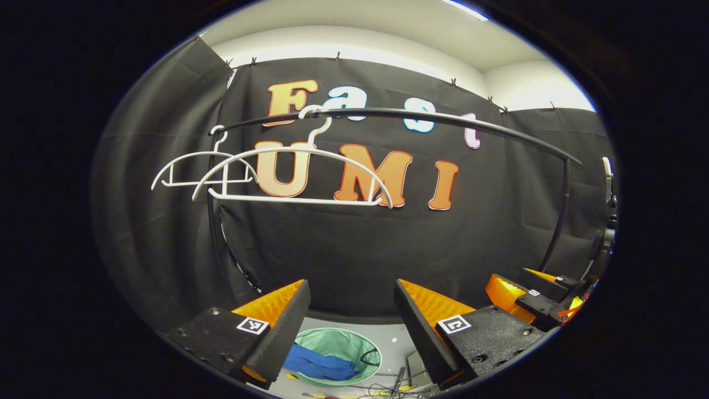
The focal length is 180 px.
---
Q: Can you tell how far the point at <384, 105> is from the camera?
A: 69.6 centimeters
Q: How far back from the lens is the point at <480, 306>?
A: 84.3 centimeters
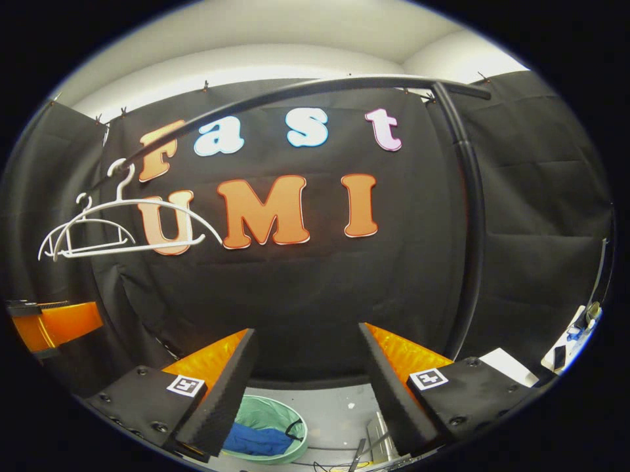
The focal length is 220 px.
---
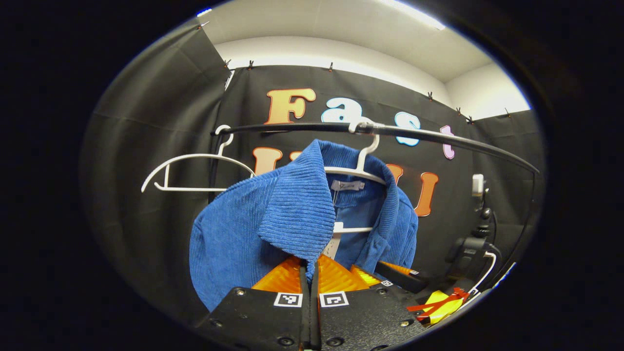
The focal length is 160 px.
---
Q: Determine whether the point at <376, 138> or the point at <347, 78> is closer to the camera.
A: The point at <376, 138>
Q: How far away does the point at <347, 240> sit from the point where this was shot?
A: 22.4 centimeters
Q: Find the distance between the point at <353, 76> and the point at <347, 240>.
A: 102.0 centimeters
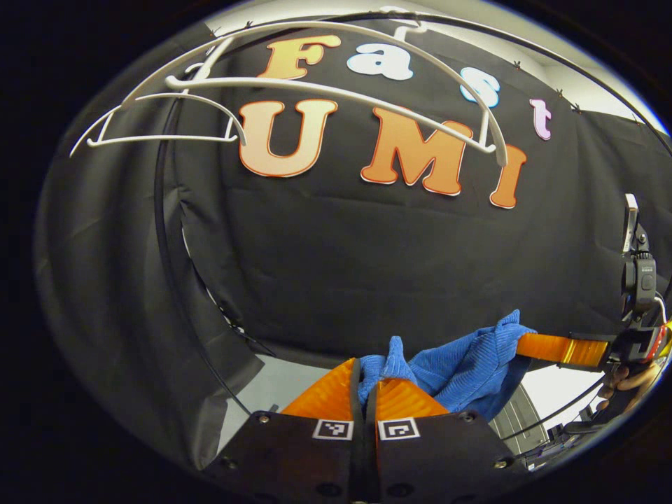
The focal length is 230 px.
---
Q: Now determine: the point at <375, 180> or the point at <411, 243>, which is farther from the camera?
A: The point at <411, 243>
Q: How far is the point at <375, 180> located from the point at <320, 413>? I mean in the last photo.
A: 70.5 centimeters
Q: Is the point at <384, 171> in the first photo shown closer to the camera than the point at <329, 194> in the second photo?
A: Yes
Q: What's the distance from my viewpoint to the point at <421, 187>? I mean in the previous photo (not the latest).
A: 72.1 centimeters
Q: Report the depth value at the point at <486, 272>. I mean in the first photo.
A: 80.4 centimeters
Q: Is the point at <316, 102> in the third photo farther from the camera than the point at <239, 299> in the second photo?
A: No
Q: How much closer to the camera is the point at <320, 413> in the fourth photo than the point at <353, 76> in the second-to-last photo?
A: 69.0 centimeters
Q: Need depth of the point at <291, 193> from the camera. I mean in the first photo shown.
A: 81.1 centimeters
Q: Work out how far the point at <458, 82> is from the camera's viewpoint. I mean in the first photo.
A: 67.6 centimeters
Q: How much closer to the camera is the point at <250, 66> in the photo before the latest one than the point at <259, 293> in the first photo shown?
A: 24.6 centimeters
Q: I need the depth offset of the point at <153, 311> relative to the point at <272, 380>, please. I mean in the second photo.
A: -23.3 centimeters
